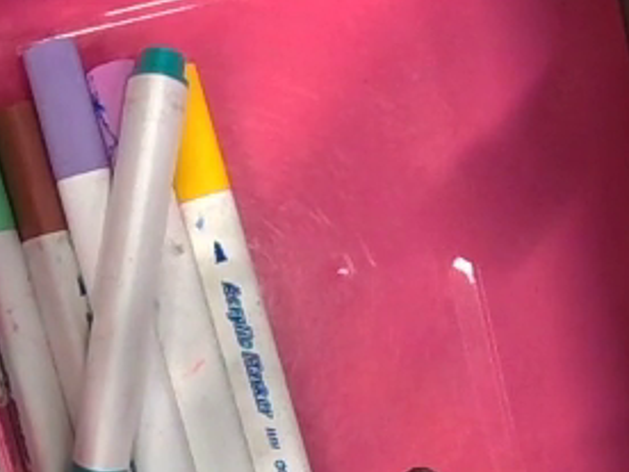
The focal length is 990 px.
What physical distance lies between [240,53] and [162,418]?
87mm

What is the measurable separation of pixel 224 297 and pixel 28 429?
0.053m

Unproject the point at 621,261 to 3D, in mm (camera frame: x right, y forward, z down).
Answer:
(75, 265, 7)

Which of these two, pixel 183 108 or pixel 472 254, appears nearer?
pixel 183 108

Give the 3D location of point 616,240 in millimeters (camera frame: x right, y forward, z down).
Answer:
(74, 265, 2)

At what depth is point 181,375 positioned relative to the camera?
22.1 cm

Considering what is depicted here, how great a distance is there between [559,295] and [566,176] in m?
0.029

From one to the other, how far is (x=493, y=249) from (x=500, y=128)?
0.097 feet

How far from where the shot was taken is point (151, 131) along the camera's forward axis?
0.215 meters

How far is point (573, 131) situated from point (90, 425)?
140 mm

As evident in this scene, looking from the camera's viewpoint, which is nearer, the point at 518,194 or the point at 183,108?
the point at 183,108

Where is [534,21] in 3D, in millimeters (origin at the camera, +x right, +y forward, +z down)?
(52, 261, -51)

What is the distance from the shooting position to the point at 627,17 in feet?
0.713

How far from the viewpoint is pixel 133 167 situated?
21.5cm

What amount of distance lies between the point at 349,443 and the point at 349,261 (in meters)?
0.044

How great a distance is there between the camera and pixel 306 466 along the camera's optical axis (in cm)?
22.9

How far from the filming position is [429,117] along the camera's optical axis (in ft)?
0.831

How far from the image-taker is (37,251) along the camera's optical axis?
0.216m

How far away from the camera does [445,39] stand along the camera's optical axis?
0.255 m

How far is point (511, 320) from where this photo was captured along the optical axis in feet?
0.845
